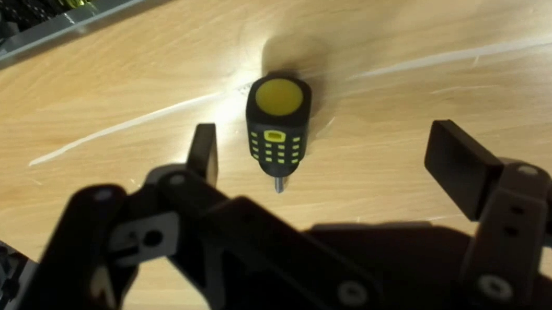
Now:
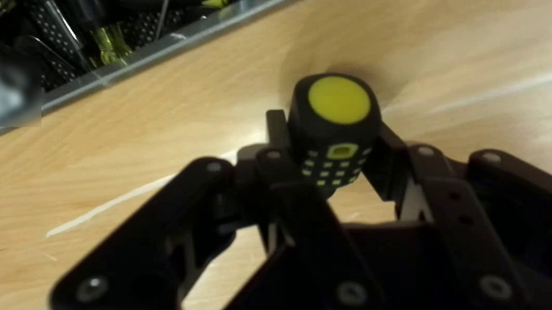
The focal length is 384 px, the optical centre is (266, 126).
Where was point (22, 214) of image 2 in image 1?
[4, 147]
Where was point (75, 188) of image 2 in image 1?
[47, 128]
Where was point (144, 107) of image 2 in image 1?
[97, 63]
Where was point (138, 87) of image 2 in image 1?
[90, 45]
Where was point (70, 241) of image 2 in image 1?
[51, 171]
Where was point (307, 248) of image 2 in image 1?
on the gripper
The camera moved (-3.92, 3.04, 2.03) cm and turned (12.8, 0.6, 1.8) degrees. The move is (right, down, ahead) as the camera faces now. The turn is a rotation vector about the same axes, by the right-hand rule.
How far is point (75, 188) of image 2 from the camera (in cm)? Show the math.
Match in image 1: (47, 128)
Lens distortion: small
Without the rotation = (47, 128) rotated by (-12.8, -0.6, -1.8) degrees = (37, 223)
Shift in x = 37 - 75 = -38 px
Pixels from centre = 37 - 266 = -229 px
Depth = (focal length * move right - pixels from centre * move ahead) / shift = (384 * (-3.92) - (-229) * 2.03) / (-38) = (-1505.28 - (-464.87)) / (-38) = -1040.41 / (-38) = 27.4 cm
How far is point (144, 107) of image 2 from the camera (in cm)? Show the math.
Match in image 1: (97, 63)
Lens distortion: small
Without the rotation = (97, 63) rotated by (-12.8, -0.6, -1.8) degrees = (93, 155)
Shift in x = 93 - 144 = -51 px
Pixels from centre = 93 - 266 = -173 px
Depth = (focal length * move right - pixels from centre * move ahead) / shift = (384 * (-3.92) - (-173) * 2.03) / (-51) = (-1505.28 - (-351.19)) / (-51) = -1154.09 / (-51) = 22.6 cm
